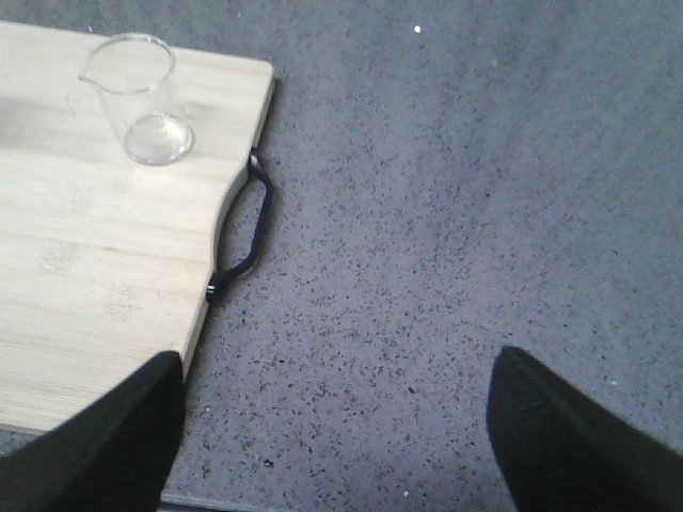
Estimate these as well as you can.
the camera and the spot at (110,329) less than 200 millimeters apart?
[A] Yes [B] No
[B] No
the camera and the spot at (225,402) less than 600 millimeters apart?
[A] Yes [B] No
[A] Yes
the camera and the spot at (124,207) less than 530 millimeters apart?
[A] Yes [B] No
[A] Yes
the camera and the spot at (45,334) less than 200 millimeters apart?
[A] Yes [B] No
[B] No
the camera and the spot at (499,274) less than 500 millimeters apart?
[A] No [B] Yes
[B] Yes
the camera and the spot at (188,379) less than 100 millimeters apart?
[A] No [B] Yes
[A] No
